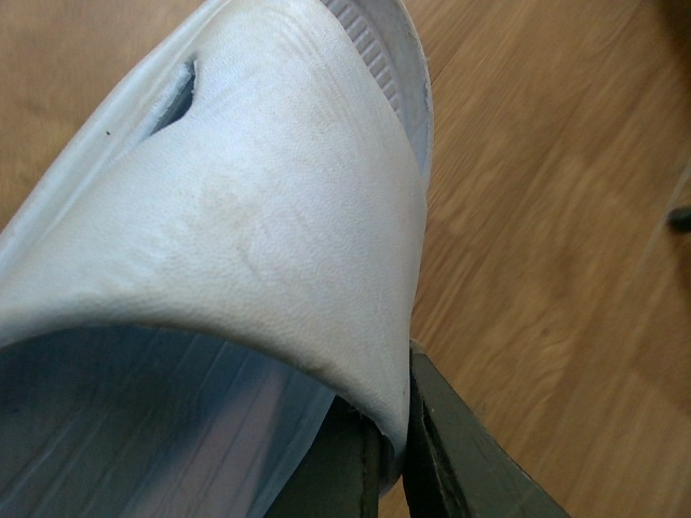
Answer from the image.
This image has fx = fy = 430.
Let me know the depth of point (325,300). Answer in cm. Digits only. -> 6.2
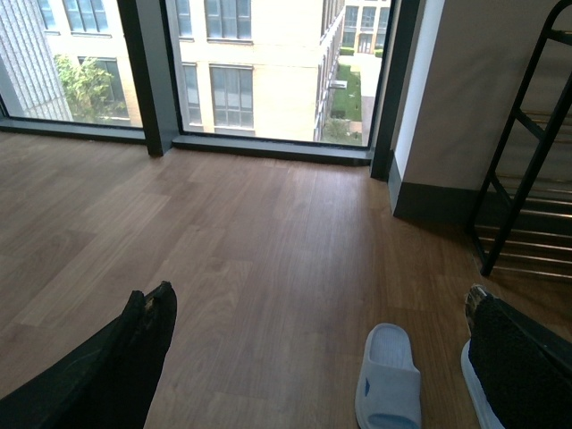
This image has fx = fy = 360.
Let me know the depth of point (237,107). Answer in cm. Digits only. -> 141.1
